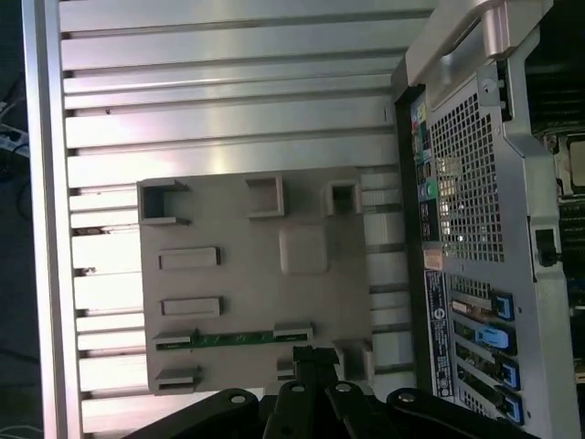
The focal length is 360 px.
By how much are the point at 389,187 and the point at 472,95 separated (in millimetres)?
135

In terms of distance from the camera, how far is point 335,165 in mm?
360

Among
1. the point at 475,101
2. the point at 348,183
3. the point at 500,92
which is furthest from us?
the point at 348,183

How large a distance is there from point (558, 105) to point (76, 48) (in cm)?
48.0

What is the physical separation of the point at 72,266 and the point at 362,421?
0.347 m

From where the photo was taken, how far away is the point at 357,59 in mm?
365

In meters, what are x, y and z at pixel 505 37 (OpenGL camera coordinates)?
(0.120, 0.104, -0.200)

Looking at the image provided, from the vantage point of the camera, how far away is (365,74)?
365 mm

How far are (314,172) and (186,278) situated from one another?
0.526 ft

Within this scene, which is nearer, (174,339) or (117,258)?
(174,339)

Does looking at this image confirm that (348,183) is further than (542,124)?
No

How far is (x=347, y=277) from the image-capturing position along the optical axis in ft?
1.149

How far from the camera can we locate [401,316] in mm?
357

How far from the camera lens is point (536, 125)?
0.347 metres

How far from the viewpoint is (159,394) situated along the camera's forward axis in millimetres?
327

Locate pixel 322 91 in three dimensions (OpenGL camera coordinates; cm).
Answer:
(3.1, 13.4, -36.3)

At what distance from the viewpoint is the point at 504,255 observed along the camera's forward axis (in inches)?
8.49

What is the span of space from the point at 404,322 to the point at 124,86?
1.196 feet

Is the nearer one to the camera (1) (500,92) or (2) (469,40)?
(1) (500,92)

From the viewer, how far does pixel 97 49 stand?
0.361m

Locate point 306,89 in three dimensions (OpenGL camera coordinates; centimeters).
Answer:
(1.6, 13.6, -36.3)

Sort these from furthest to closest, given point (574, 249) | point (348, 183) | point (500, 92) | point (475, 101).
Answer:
point (574, 249) → point (348, 183) → point (475, 101) → point (500, 92)

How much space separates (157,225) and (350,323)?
0.201m
